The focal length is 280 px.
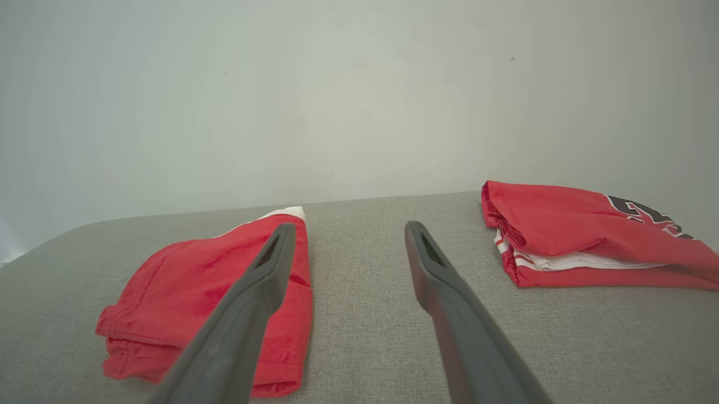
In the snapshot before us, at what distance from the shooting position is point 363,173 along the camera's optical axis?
0.631 metres

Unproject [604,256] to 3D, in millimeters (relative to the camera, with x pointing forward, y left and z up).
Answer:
(254, -234, -32)

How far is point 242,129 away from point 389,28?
369 mm

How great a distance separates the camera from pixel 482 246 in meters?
0.316

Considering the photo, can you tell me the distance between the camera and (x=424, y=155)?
60.0 centimetres

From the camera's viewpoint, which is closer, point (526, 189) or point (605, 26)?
point (526, 189)

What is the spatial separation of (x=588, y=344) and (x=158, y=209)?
89.3 cm

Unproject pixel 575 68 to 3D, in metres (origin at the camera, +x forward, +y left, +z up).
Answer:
(0.502, -0.408, 0.291)

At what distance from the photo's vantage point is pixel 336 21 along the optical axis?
514mm

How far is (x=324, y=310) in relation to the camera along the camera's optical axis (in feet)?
0.846

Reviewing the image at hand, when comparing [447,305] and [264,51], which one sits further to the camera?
[264,51]

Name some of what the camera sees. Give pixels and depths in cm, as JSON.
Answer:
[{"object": "folded red garment", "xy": [162, 291], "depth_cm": 23.6}]

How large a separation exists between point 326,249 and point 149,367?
0.653 feet

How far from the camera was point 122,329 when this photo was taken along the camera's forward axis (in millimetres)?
208

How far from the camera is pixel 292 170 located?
2.120ft

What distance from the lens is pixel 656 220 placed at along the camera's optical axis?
302 mm

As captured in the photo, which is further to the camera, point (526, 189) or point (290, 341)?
point (526, 189)

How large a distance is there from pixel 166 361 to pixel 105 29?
740mm
